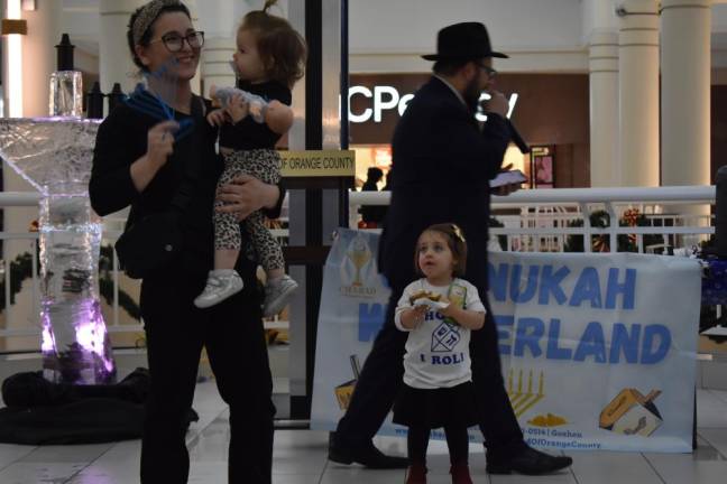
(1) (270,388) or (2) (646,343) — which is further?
(2) (646,343)

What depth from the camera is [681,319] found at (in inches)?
207

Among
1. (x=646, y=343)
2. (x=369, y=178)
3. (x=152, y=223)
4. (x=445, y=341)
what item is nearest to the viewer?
(x=152, y=223)

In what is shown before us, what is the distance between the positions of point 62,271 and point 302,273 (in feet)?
3.75

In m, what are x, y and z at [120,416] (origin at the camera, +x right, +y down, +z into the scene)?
(-1.07, 0.77, 5.85)

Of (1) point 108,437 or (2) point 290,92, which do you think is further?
(1) point 108,437

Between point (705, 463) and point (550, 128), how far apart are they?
818 inches

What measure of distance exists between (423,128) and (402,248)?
16.7 inches

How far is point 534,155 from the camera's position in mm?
26234

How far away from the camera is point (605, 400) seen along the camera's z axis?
531cm

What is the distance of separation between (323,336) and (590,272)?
44.1 inches

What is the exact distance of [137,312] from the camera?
918 cm

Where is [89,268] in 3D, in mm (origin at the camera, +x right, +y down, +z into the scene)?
(-1271, 122, 6133)

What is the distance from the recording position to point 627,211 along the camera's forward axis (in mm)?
14461

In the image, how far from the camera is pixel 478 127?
4.61 metres

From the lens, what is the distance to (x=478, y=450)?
5551 mm

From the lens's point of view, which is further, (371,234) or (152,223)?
(371,234)

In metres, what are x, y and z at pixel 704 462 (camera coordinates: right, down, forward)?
(1.34, 0.87, 5.22)

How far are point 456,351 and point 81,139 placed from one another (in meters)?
2.42

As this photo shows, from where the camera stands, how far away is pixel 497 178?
486 centimetres

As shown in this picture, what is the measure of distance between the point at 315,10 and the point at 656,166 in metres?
13.4

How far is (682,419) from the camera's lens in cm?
527

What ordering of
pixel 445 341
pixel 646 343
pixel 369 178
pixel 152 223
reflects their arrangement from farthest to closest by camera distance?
pixel 369 178
pixel 646 343
pixel 445 341
pixel 152 223
